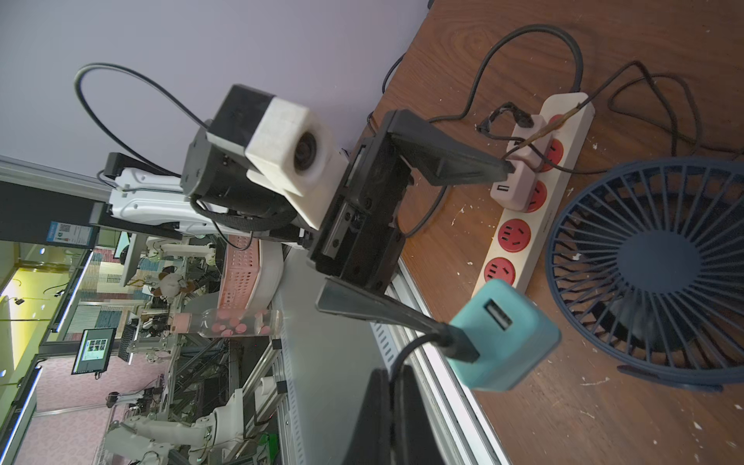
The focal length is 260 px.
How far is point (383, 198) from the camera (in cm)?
19.2
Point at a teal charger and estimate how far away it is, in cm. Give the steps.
Location: (512, 334)
Edge pixels: (458, 377), (533, 302)
Apparent size = sqrt((533 - 458)^2 + (377 - 302)^2) = 106 px
Real size ≈ 4.1 cm
Depth = focal length * real size / apparent size = 260 * 4.1 / 106 = 10.1 cm
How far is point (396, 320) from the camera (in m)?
0.14
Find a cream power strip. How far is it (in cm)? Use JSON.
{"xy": [517, 243], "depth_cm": 28.6}
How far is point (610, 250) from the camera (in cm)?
17.6
